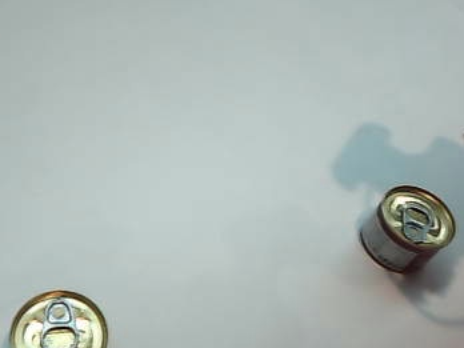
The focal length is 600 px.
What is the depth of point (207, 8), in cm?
61.6
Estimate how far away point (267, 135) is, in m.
0.521
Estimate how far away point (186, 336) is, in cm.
39.7
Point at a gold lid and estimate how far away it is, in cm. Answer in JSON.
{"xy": [59, 332], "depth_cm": 32.7}
